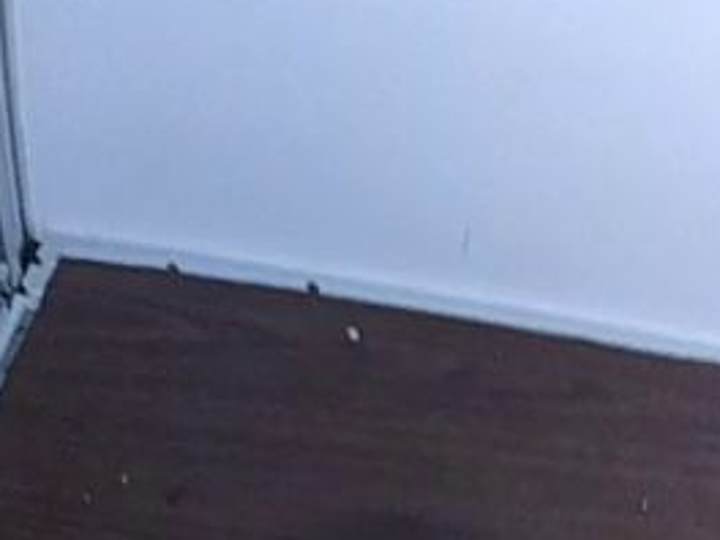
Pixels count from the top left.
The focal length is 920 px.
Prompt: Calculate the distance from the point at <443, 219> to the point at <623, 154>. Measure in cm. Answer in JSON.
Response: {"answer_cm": 12.3}

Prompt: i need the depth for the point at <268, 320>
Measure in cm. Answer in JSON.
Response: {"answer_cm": 57.7}

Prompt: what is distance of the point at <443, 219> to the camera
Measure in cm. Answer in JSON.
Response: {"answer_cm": 59.5}

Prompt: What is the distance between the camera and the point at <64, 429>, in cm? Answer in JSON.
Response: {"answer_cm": 49.3}

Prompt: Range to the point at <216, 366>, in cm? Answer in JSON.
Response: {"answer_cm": 54.1}

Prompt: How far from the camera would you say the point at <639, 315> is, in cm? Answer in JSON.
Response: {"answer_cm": 62.5}

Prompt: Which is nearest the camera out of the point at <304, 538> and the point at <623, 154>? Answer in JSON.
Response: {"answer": "point at <304, 538>"}

